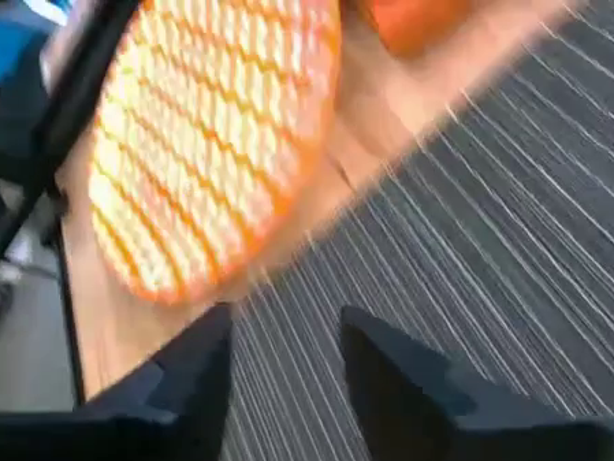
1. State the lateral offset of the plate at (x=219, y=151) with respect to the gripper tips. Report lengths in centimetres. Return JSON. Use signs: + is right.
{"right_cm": -2.7}
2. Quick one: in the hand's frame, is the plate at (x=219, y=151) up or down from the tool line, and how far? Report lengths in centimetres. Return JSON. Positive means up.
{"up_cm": 2.1}
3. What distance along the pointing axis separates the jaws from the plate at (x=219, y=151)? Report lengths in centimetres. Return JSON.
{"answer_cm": 14.6}
